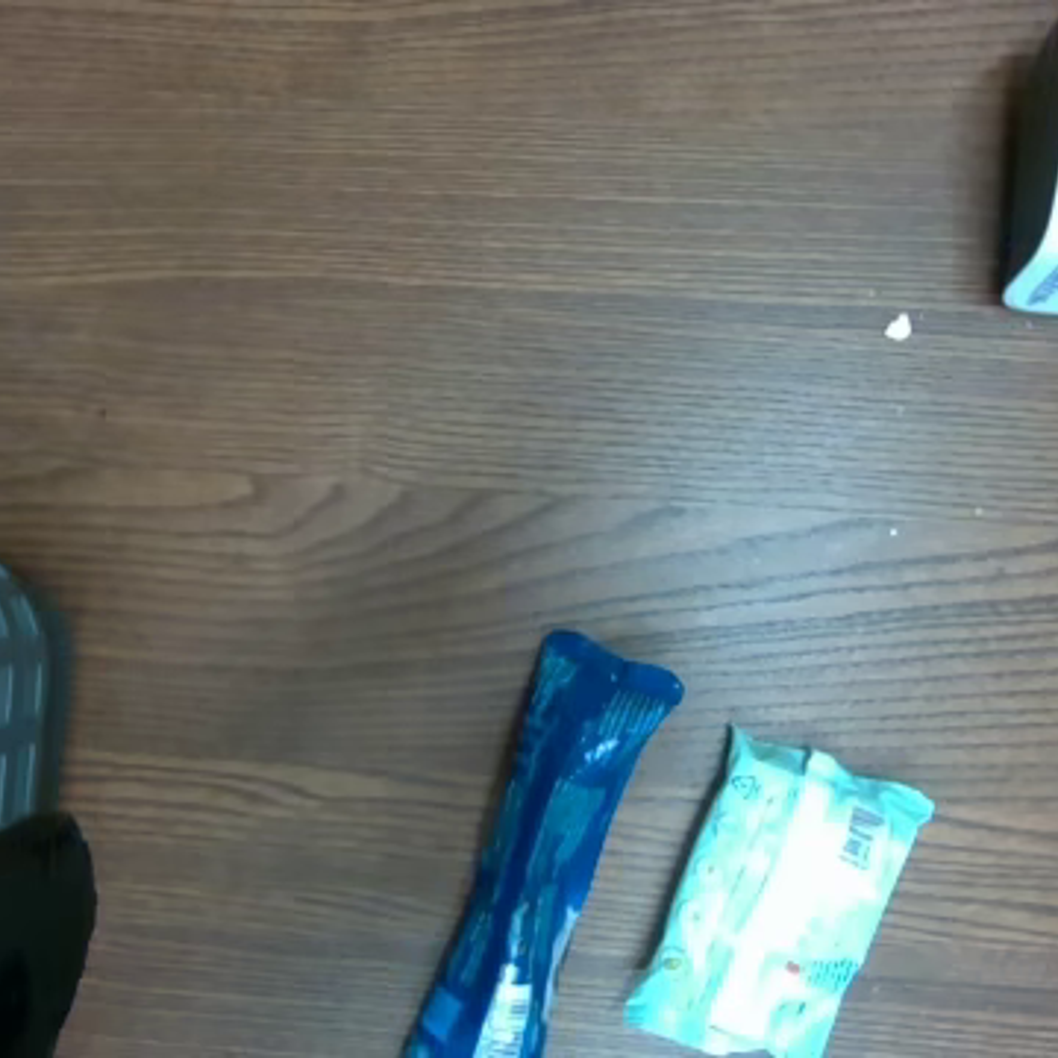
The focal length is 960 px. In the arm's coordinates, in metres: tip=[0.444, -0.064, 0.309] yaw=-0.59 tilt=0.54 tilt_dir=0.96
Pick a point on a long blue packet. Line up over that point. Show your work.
Long blue packet: at (606, 700)
Going straight down, the gripper lands at: (568, 677)
Offset right in the image ≈ 0.016 m
Offset up in the image ≈ -0.007 m
Image right, in the arm's axes = (cos(yaw), sin(yaw)) = (cos(-0.59), sin(-0.59)) = (0.831, -0.556)
Image up, in the arm's axes = (-sin(yaw), cos(yaw)) = (0.556, 0.831)
Move = offset right × image right + offset up × image up = 0.016 × (0.831, -0.556) + (-0.007) × (0.556, 0.831) = (0.009, -0.015) m
Target = tip + move = (0.444, -0.064) + (0.009, -0.015) = (0.453, -0.079) m
Distance to move = √(0.009² + (-0.015)²) = 0.017 m
Lined up before the move (within 0.02 m)? 0.017 < 0.02, so yes
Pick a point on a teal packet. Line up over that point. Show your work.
Teal packet: at (806, 836)
Going straight down, the gripper lands at: (568, 677)
Offset right in the image ≈ 0.094 m
Offset up in the image ≈ -0.060 m
Image right, in the arm's axes = (cos(yaw), sin(yaw)) = (cos(-0.59), sin(-0.59)) = (0.831, -0.556)
Image up, in the arm's axes = (-sin(yaw), cos(yaw)) = (0.556, 0.831)
Move = offset right × image right + offset up × image up = 0.094 × (0.831, -0.556) + (-0.060) × (0.556, 0.831) = (0.045, -0.102) m
Target = tip + move = (0.444, -0.064) + (0.045, -0.102) = (0.489, -0.166) m
Distance to move = √(0.045² + (-0.102)²) = 0.111 m
Lined up before the move (within 0.02 m)? 0.111 ≥ 0.02, so no
